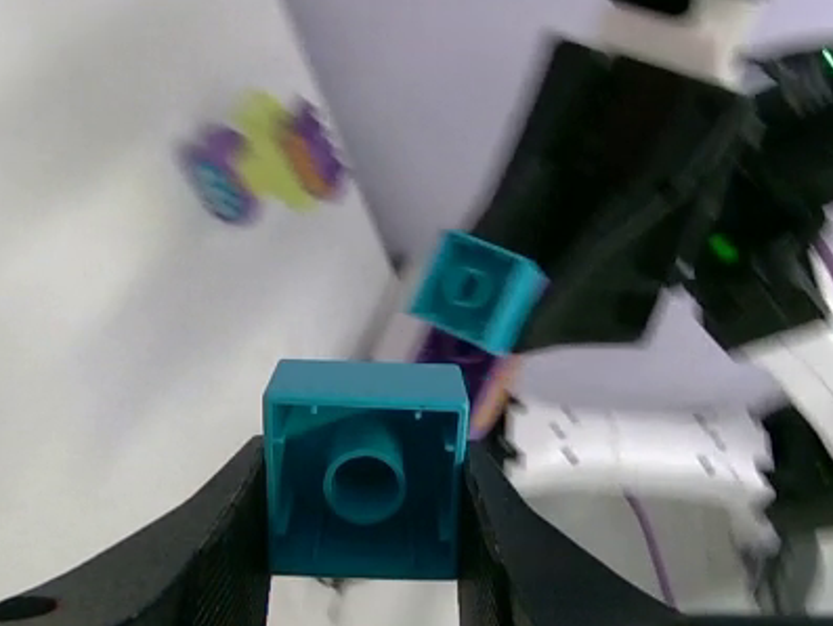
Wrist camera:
| the small teal brick seen at (364, 440) z-depth | 121 mm |
| the small teal brick seen at (364, 440) width estimate | 29 mm |
